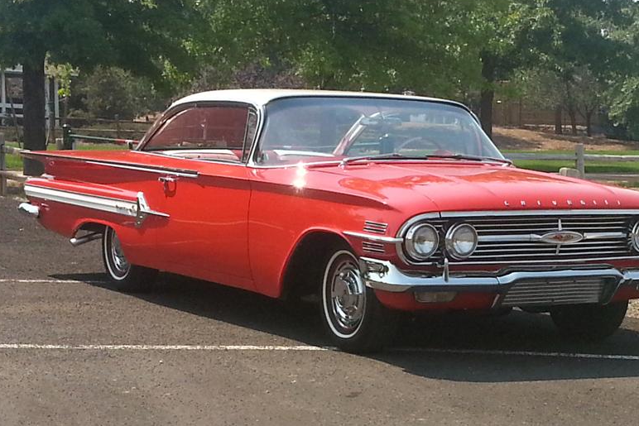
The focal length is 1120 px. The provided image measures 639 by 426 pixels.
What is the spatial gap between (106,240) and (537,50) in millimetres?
23355

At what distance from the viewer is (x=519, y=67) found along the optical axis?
31.5 meters

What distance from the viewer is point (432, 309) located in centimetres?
636

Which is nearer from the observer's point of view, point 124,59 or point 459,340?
point 459,340

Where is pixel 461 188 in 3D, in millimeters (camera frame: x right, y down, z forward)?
(812, -142, 6376)

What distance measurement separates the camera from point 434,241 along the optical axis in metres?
6.17

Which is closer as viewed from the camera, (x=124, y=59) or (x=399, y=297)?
(x=399, y=297)

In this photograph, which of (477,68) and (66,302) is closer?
(66,302)

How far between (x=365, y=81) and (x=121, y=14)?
4.32 m

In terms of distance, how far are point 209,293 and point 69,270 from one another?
6.03 ft

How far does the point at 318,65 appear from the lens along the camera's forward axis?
19.3 m

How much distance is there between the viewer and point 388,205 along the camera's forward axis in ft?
20.4

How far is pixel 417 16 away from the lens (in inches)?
779

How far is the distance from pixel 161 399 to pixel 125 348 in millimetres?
1283

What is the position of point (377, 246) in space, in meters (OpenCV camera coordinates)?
(0.33, 0.19, 6.23)

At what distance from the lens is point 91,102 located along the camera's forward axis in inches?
1818

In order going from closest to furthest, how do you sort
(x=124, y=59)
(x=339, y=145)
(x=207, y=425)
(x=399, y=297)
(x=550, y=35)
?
1. (x=207, y=425)
2. (x=399, y=297)
3. (x=339, y=145)
4. (x=124, y=59)
5. (x=550, y=35)

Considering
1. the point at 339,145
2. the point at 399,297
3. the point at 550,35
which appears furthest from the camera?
the point at 550,35

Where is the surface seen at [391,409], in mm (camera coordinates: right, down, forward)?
(347, 950, 5417)

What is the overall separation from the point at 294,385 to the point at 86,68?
13607 millimetres

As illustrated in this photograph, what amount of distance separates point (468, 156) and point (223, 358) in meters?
2.35

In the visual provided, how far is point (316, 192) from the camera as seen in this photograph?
22.3 ft

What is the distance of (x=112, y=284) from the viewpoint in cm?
926
